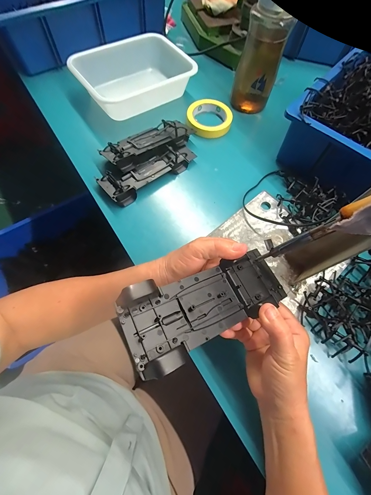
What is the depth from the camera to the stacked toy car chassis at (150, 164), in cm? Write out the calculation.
Edge pixels: (99, 186), (190, 130)
Real size parallel to the image plane ≈ 20.7 cm
Size in pixels = √((190 − 99)² + (186 − 130)²) = 107 px
Focal length ≈ 220 px
Distance = focal length × real size ÷ size in pixels = 220 × 20.7 ÷ 107 = 42.6 cm
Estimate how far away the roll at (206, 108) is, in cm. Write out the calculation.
Edge pixels: (185, 118), (233, 118)
Real size parallel to the image plane ≈ 10.8 cm
Size in pixels = 233 − 185 = 48 px
Distance = focal length × real size ÷ size in pixels = 220 × 10.8 ÷ 48 = 49.5 cm
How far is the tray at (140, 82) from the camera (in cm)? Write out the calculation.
Edge pixels: (88, 93), (195, 61)
Real size parallel to the image plane ≈ 25.7 cm
Size in pixels = √((195 − 88)² + (93 − 61)²) = 112 px
Distance = focal length × real size ÷ size in pixels = 220 × 25.7 ÷ 112 = 50.5 cm
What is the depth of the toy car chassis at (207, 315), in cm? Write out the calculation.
Edge pixels: (125, 340), (281, 284)
Real size parallel to the image plane ≈ 17.8 cm
Size in pixels = √((281 − 125)² + (340 − 284)²) = 166 px
Distance = focal length × real size ÷ size in pixels = 220 × 17.8 ÷ 166 = 23.6 cm
